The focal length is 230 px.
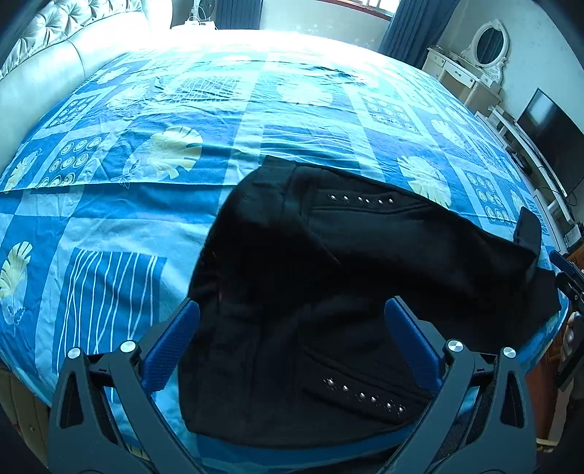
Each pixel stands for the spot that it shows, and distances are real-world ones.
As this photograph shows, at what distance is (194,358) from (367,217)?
0.663 ft

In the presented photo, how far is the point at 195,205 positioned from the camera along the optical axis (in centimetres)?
22.8

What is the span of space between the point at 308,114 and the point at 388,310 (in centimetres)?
36.0

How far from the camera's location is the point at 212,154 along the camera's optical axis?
270 millimetres

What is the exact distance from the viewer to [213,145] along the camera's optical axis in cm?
28.0

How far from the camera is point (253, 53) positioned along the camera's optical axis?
0.55 m

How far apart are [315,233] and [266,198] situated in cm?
5.2

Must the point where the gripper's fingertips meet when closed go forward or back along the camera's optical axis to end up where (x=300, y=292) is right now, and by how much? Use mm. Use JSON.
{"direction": "forward", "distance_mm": 49}

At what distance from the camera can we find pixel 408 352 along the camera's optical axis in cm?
7.9

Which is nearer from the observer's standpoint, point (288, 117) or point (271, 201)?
point (271, 201)

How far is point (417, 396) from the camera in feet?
0.48

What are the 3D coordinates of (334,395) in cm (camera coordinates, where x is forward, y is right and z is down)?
(14.2, 3.4, 12.5)

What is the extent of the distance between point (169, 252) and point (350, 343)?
184mm

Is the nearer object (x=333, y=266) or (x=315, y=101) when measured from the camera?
(x=333, y=266)

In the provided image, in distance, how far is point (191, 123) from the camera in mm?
303

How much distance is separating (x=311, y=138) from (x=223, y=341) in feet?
0.96

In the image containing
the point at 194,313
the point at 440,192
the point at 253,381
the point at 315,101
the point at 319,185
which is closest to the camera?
the point at 194,313

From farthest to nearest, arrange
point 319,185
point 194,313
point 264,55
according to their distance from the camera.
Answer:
point 264,55
point 319,185
point 194,313

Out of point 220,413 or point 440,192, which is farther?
point 440,192

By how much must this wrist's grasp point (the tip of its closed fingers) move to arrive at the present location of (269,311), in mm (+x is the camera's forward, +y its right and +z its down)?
(40, -17, 25)

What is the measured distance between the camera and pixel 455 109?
2.255 ft

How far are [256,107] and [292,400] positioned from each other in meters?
0.42

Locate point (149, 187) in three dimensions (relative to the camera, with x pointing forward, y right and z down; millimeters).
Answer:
(230, -171, -58)

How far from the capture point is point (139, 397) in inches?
1.55

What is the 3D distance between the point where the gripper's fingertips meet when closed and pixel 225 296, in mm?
63

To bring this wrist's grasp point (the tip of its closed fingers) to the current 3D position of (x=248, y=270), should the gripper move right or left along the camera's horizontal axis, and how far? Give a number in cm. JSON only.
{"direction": "left", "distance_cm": 3.4}

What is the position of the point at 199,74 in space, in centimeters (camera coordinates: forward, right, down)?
(42.1, -23.0, -40.6)
